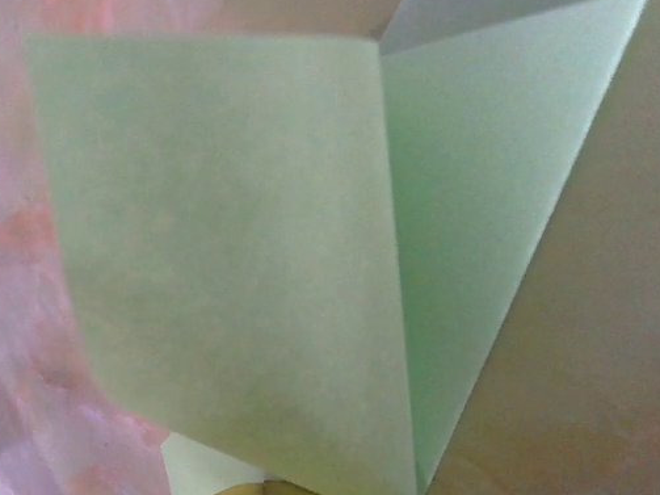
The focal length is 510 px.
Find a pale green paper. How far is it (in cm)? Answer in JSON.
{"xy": [240, 213], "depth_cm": 7.6}
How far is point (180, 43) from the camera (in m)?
0.075
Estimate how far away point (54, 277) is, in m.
0.138
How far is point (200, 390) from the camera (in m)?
0.099
